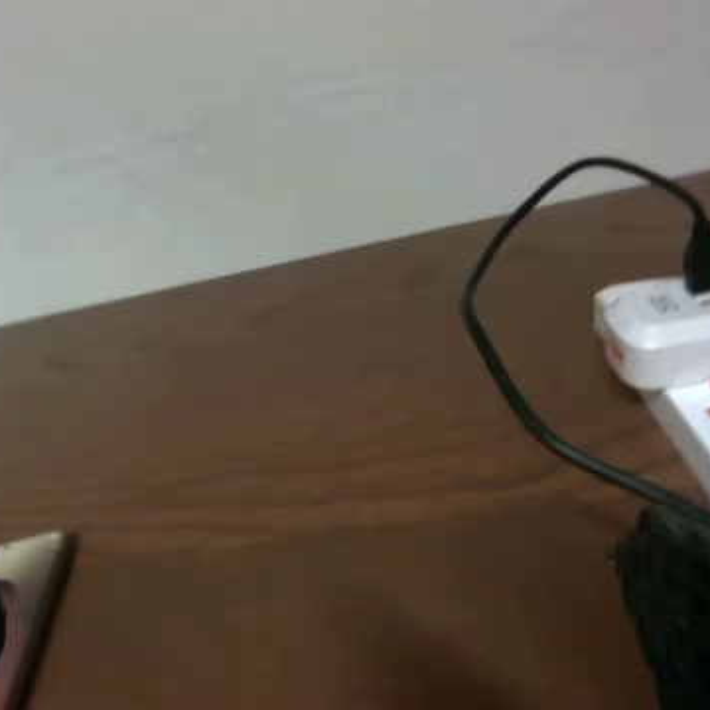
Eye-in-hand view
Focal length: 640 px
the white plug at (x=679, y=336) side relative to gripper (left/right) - right
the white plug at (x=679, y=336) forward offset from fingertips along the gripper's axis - 20.1cm
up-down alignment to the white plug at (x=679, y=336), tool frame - down: 4.4cm
